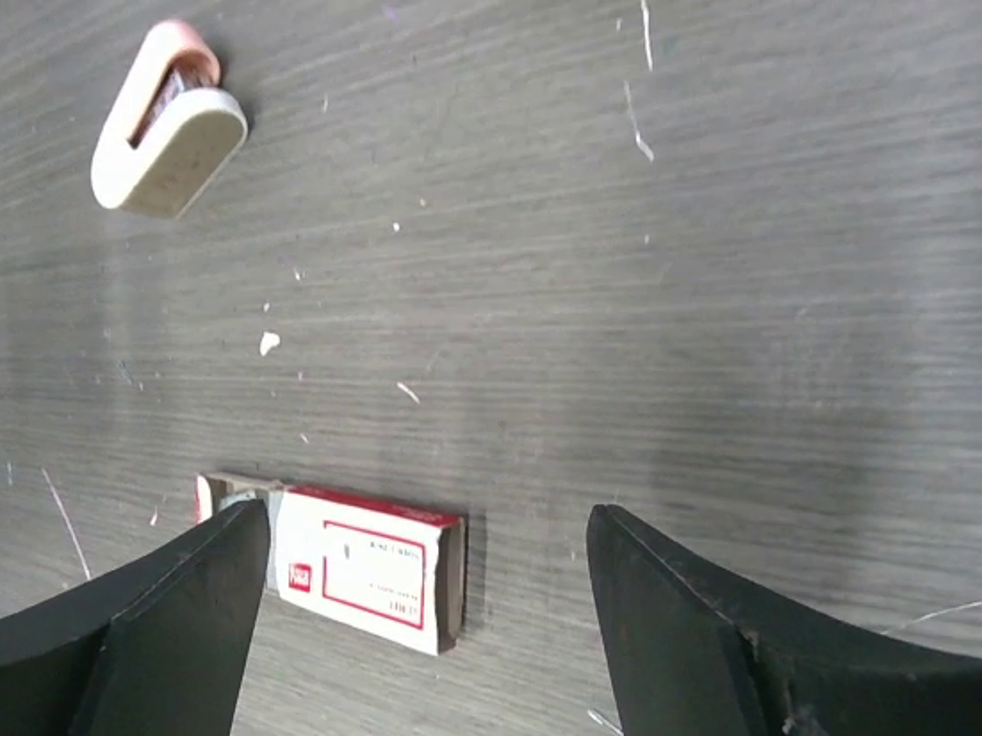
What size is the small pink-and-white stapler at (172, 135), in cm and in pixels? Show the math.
True span ≈ 6.1 cm
Edges: (137, 210), (211, 54)
Span in the image = sqrt((211 - 137)^2 + (210 - 54)^2) = 173 px
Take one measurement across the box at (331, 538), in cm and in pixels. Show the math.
True span ≈ 4.1 cm
Edges: (316, 611), (341, 491)
Span in the image = sqrt((341 - 316)^2 + (611 - 491)^2) = 123 px
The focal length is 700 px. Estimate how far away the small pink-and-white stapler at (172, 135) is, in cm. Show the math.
Distance from the camera = focal length * true span / span in the image = 700 * 6.1 / 173 = 24.7 cm
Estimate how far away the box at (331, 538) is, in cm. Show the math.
Distance from the camera = focal length * true span / span in the image = 700 * 4.1 / 123 = 23.3 cm
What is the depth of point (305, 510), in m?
0.232
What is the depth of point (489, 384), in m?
0.201
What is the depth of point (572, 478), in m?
0.188
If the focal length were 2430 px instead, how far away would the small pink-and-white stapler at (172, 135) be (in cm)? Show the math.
Distance from the camera = focal length * true span / span in the image = 2430 * 6.1 / 173 = 85.7 cm
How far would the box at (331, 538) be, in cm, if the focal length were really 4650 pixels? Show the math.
Distance from the camera = focal length * true span / span in the image = 4650 * 4.1 / 123 = 155.0 cm
